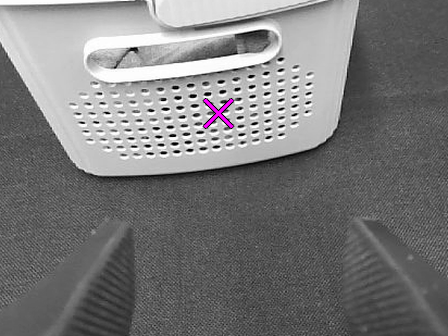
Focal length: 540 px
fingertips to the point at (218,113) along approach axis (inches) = 10
